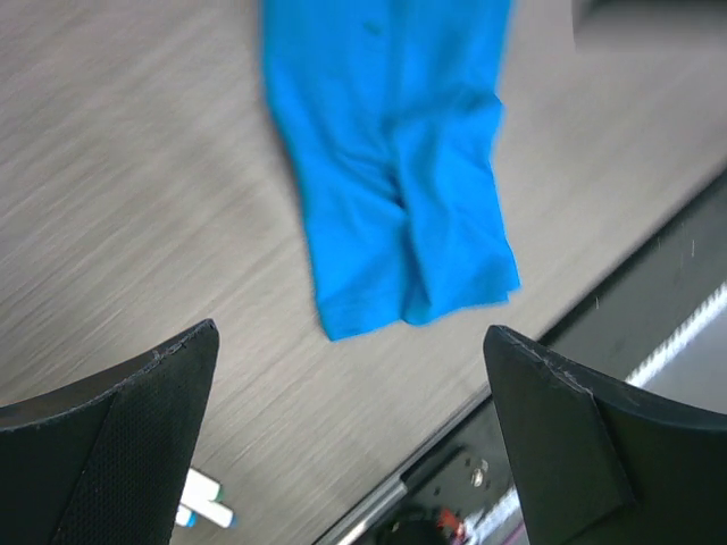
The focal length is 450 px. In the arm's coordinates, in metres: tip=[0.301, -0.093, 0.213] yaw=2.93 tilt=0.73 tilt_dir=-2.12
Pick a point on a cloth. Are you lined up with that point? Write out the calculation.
Cloth: pixel (384, 107)
Spot straight below the gripper: (282, 250)
Error right in the image: about 0.077 m
Error up in the image: about 0.103 m
Image right, in the arm's axes = (cos(yaw), sin(yaw)) = (cos(2.93), sin(2.93)) = (-0.978, 0.210)
Image up, in the arm's axes = (-sin(yaw), cos(yaw)) = (-0.210, -0.978)
Move = error right * image right + error up * image up = 0.077 * (-0.978, 0.210) + 0.103 * (-0.210, -0.978) = (-0.097, -0.085) m
Goal = tip + move = (0.301, -0.093) + (-0.097, -0.085) = (0.204, -0.178) m
Length of the move = sqrt((-0.097)^2 + (-0.085)^2) = 0.129 m
Lined up (within 0.02 m)? 0.129 >= 0.02, so no
